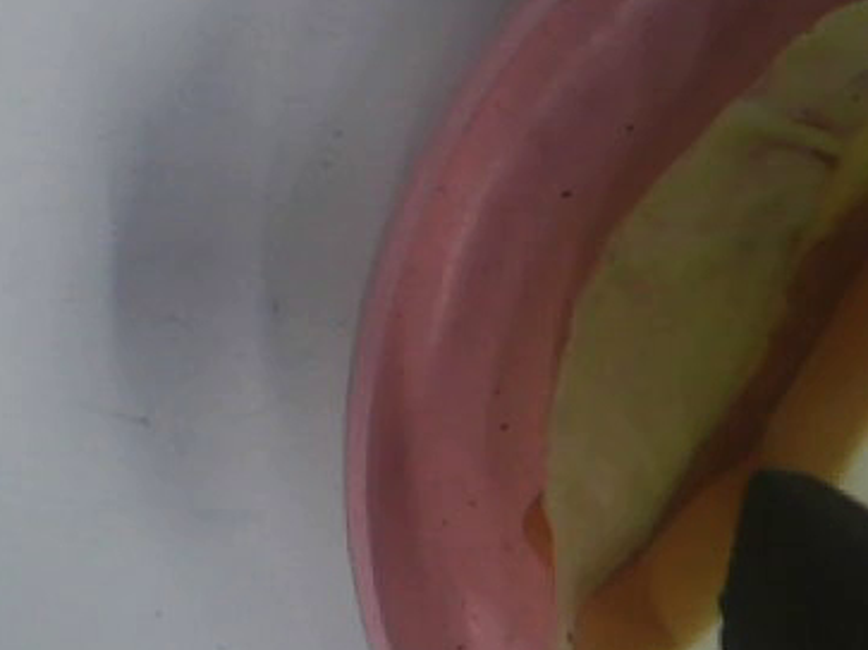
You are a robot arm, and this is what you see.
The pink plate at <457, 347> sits 9.0 cm from the gripper's fingertips.
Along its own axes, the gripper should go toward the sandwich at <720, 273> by 7.0 cm to the right and 0.1 cm up.
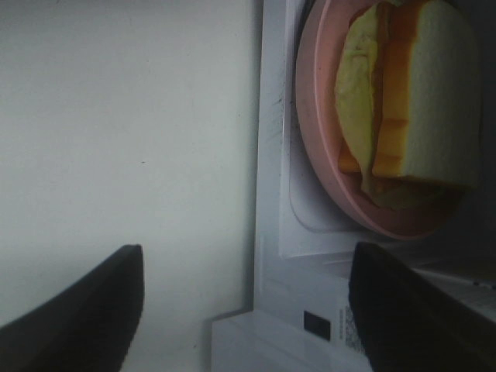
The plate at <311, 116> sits 13.2 cm from the gripper's fingertips.
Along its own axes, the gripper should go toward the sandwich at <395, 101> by 10.3 cm to the right and 2.3 cm up.
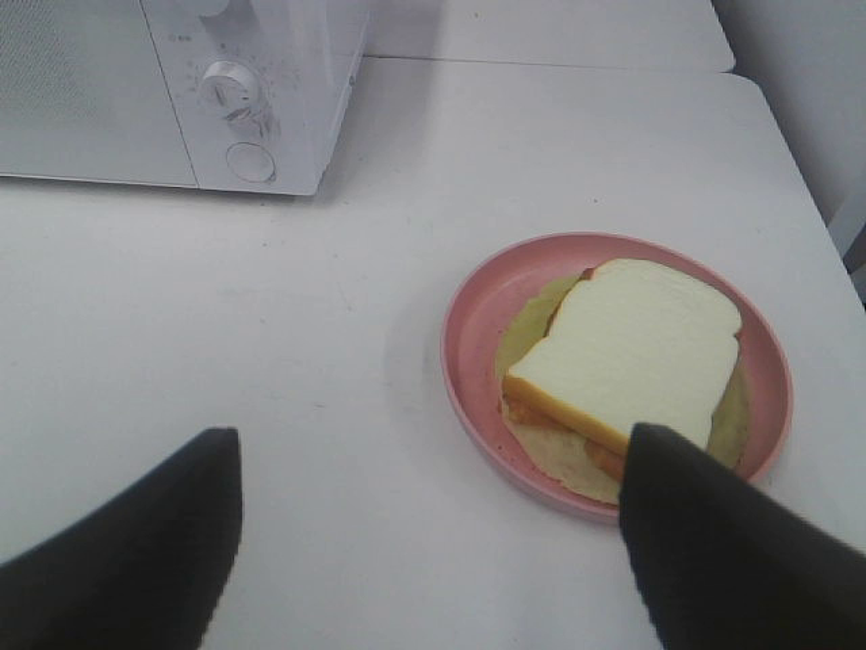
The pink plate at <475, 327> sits 32.8 cm from the gripper's fingertips.
